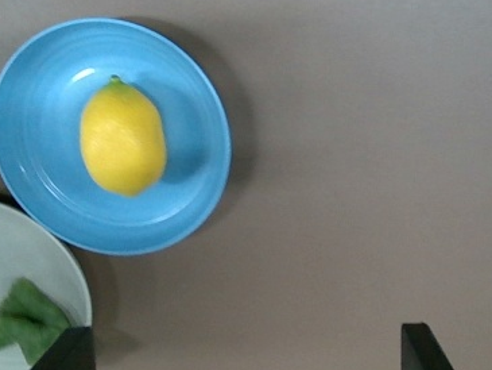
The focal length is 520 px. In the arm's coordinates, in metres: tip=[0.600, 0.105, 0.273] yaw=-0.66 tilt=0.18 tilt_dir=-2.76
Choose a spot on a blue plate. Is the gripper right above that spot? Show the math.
Blue plate: pixel (47, 81)
Going straight down, the gripper lands at: (297, 124)
Offset right in the image: about -0.199 m
Offset up in the image: about 0.038 m
Image right, in the arm's axes = (cos(yaw), sin(yaw)) = (cos(-0.66), sin(-0.66)) = (0.790, -0.613)
Image up, in the arm's axes = (-sin(yaw), cos(yaw)) = (0.613, 0.790)
Move = offset right * image right + offset up * image up = -0.199 * (0.790, -0.613) + 0.038 * (0.613, 0.790) = (-0.134, 0.152) m
Goal = tip + move = (0.600, 0.105) + (-0.134, 0.152) = (0.466, 0.257) m
Length of the move = sqrt((-0.134)^2 + 0.152^2) = 0.203 m
Lined up (within 0.02 m)? 0.203 >= 0.02, so no
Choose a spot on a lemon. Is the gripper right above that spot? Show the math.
Lemon: pixel (123, 145)
Going straight down, the gripper lands at: (297, 124)
Offset right in the image: about -0.121 m
Offset up in the image: about 0.000 m
Image right, in the arm's axes = (cos(yaw), sin(yaw)) = (cos(-0.66), sin(-0.66)) = (0.790, -0.613)
Image up, in the arm's axes = (-sin(yaw), cos(yaw)) = (0.613, 0.790)
Move = offset right * image right + offset up * image up = -0.121 * (0.790, -0.613) + 0.000 * (0.613, 0.790) = (-0.096, 0.074) m
Goal = tip + move = (0.600, 0.105) + (-0.096, 0.074) = (0.504, 0.179) m
Length of the move = sqrt((-0.096)^2 + 0.074^2) = 0.121 m
Lined up (within 0.02 m)? 0.121 >= 0.02, so no
